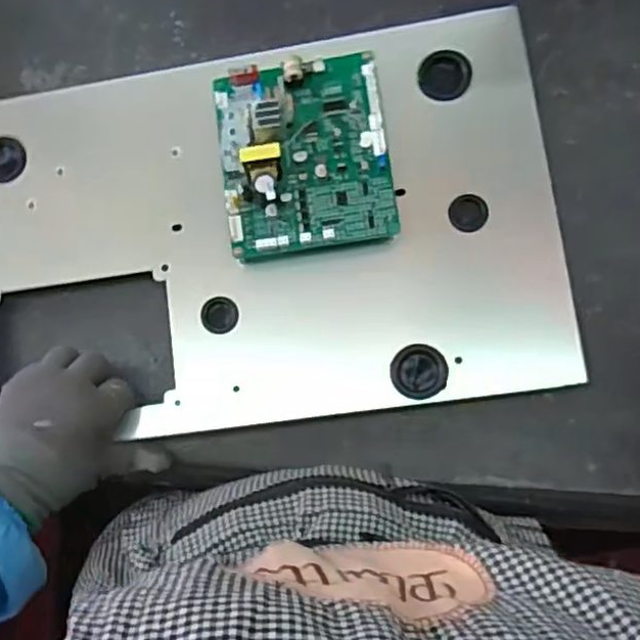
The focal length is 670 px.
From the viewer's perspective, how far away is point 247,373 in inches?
20.70

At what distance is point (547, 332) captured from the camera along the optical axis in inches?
20.77

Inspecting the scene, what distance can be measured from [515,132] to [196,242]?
0.890ft

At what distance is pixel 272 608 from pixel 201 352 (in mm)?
314

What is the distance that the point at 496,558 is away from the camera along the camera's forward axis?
0.309 m

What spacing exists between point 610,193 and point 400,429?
0.852 ft

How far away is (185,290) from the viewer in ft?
1.754

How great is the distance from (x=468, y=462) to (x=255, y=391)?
0.175m

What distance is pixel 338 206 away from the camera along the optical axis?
52.7 centimetres

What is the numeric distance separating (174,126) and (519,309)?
31.8 cm

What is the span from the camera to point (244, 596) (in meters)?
0.235

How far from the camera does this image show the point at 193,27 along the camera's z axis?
2.002 feet

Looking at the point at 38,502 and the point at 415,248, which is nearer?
the point at 38,502

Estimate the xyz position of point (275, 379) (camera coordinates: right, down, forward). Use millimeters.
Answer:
(-37, 48, 527)

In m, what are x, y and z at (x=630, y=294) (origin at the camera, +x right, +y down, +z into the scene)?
(0.244, -0.018, 0.561)

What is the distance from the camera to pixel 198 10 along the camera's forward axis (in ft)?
2.010

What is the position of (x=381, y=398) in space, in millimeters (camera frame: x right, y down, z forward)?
(47, 62, 524)

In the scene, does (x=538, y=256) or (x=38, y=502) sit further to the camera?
(x=538, y=256)

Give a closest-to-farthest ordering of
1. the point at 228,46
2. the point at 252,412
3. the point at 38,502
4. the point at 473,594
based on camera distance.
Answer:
1. the point at 473,594
2. the point at 38,502
3. the point at 252,412
4. the point at 228,46

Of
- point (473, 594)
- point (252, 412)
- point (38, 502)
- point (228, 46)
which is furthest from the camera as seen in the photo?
point (228, 46)

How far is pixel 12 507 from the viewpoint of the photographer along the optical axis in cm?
42.6

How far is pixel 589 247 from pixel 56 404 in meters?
0.437
